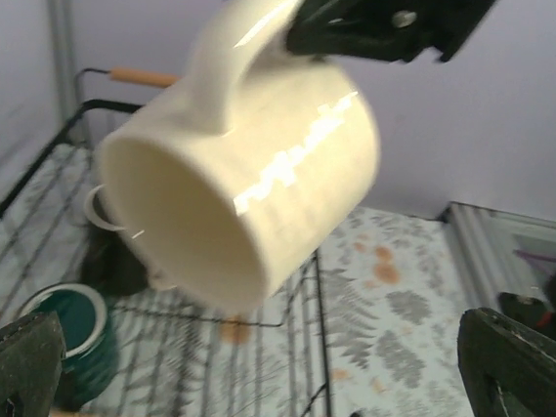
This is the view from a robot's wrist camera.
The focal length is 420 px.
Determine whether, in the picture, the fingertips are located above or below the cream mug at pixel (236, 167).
below
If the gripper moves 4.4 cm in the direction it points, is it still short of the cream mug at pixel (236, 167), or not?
yes
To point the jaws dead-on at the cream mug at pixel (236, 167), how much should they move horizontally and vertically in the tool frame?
left 0.7 cm / up 1.6 cm
